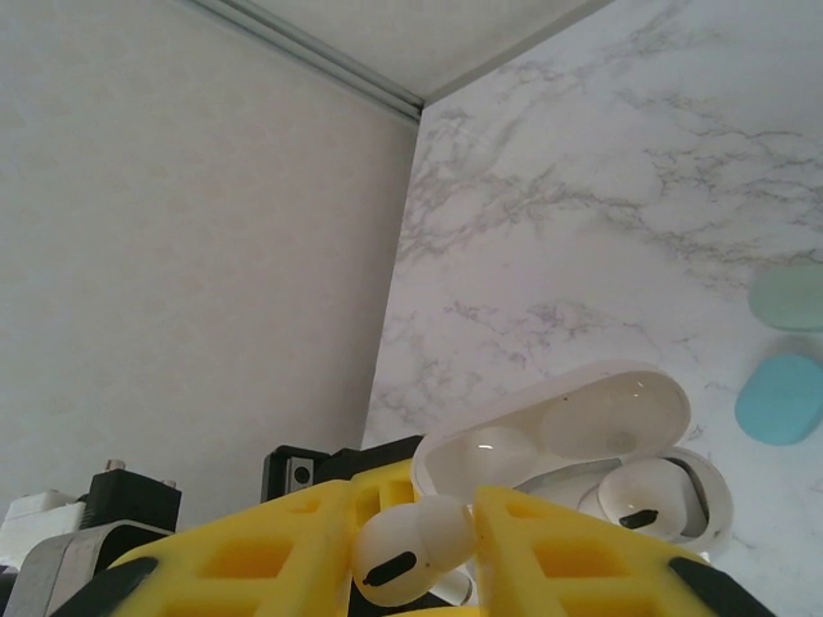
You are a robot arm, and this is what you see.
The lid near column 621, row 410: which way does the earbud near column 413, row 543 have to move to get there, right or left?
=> Right.
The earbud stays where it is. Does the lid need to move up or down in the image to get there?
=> Down.
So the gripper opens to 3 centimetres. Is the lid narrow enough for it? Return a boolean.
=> True
